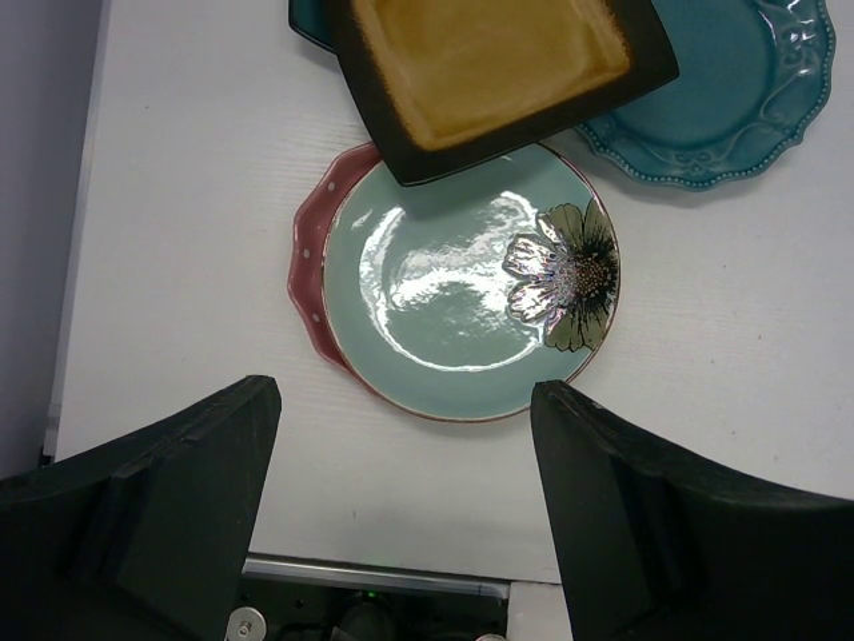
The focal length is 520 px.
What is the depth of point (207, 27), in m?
0.390
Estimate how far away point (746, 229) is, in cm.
37.7
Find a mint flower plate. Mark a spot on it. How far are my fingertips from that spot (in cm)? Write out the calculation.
Where the fingertips would meet: pixel (403, 389), depth ≈ 14.9 cm
Mint flower plate: pixel (458, 290), depth ≈ 35.6 cm
Forward = object depth - fingertip depth = 35.6 - 14.9 = 20.7 cm
Right of the fingertips ≈ 3.0 cm
Down from the fingertips ≈ -4.4 cm
Straight-line distance = √(forward² + right² + down²) = √(20.7² + 3.0² + (-4.4)²) = 21.4 cm
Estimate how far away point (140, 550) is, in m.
0.077
